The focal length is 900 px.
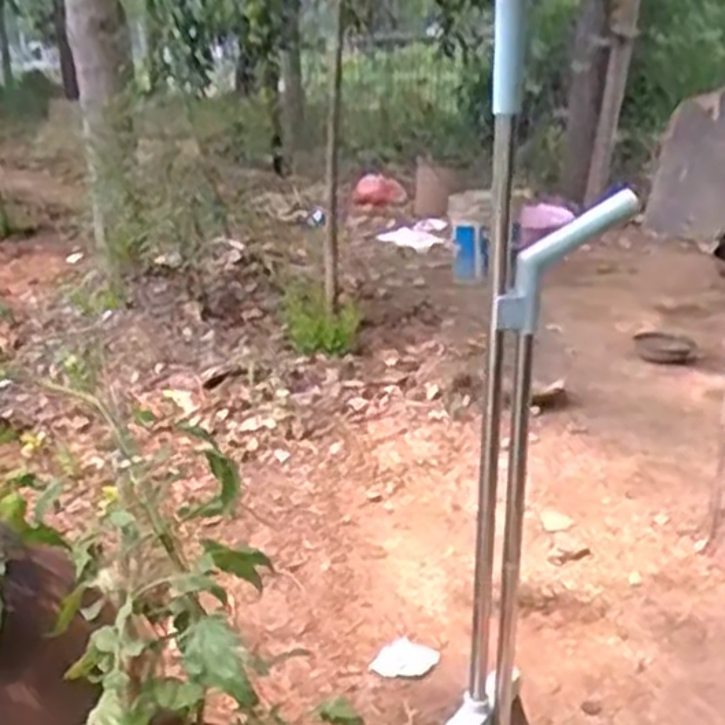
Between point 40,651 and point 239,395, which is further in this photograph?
point 239,395

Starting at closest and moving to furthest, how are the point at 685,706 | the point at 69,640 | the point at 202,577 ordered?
the point at 202,577, the point at 69,640, the point at 685,706

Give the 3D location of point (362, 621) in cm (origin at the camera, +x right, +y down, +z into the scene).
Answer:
(0.0, 46.0, 157.2)

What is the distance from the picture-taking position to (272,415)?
2396 millimetres

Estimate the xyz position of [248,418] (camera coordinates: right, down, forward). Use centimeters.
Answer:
(-30.5, 15.2, 239.3)

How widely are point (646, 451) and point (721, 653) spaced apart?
0.86m

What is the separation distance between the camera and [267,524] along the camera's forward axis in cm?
189.6

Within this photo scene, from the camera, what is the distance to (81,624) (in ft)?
3.15

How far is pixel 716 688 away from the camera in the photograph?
4.639 ft

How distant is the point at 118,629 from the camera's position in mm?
830

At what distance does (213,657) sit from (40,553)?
0.41 m

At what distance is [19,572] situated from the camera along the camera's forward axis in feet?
3.60

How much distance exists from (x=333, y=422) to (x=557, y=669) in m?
1.05

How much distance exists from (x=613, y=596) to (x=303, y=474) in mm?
767

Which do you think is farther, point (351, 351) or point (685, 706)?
point (351, 351)

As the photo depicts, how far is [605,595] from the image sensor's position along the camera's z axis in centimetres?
166.2

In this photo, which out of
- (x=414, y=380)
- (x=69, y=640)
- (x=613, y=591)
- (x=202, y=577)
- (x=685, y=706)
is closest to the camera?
(x=202, y=577)

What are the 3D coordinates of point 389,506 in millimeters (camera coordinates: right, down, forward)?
(60, 323, 2008)

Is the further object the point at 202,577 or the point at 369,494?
the point at 369,494

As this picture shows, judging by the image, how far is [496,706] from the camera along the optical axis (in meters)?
1.00

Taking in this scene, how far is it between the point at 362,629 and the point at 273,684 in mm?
209

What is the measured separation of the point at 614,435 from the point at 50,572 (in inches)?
66.66

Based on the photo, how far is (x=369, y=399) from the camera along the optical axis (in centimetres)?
251.2
